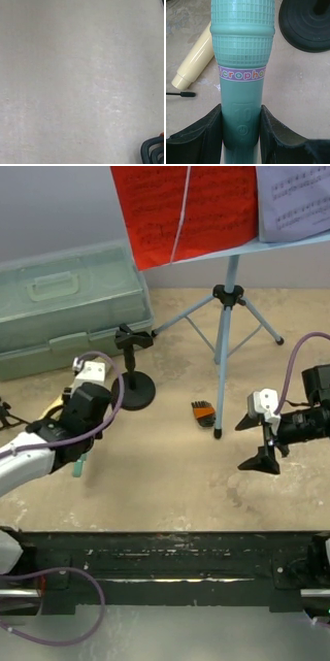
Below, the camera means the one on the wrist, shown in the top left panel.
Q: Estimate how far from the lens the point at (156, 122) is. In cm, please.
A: From where the picture was taken, the point at (156, 122) is about 33.7 cm away.
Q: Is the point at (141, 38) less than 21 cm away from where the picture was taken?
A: No.
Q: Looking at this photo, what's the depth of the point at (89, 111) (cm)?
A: From the viewpoint of this photo, the point at (89, 111) is 32.7 cm away.
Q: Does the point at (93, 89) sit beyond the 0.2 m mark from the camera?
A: Yes.
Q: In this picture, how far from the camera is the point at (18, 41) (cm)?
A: The point at (18, 41) is at a depth of 34.2 cm.
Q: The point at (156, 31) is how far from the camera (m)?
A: The distance between the lens and the point at (156, 31) is 0.381 m.
